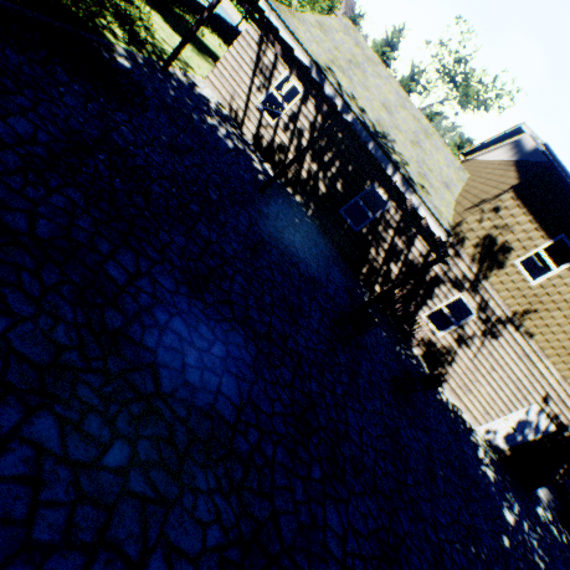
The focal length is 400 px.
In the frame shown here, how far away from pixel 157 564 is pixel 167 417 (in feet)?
4.85

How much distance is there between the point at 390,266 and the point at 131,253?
1107 centimetres

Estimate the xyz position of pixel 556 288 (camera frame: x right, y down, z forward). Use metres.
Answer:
(8.95, 0.11, 13.86)

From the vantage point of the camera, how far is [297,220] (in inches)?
540

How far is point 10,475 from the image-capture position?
3156mm

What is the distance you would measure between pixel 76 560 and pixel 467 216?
14311mm

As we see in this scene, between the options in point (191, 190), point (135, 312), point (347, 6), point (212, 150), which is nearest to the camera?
point (135, 312)

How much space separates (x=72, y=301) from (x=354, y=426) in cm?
608

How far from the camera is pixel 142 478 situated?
4.05 m

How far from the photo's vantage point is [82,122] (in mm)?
6937

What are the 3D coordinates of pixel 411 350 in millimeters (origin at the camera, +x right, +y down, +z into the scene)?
(4690, 2455, 15286)

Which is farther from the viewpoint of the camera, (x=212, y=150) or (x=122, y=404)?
(x=212, y=150)

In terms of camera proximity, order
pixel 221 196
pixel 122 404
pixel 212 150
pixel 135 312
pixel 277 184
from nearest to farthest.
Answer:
pixel 122 404
pixel 135 312
pixel 221 196
pixel 212 150
pixel 277 184

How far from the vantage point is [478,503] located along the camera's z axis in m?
11.4

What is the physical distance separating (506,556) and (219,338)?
996 cm

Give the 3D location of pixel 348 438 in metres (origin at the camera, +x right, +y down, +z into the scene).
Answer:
(1.20, 2.98, 7.84)

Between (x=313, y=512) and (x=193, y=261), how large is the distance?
14.7ft

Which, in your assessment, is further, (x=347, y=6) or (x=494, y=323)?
(x=347, y=6)

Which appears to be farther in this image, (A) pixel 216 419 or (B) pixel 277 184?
(B) pixel 277 184

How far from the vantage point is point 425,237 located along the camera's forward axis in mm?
11436

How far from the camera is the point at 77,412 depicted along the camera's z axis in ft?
12.8

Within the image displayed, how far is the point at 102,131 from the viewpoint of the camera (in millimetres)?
7289

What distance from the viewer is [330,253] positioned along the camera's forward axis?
14.5 meters
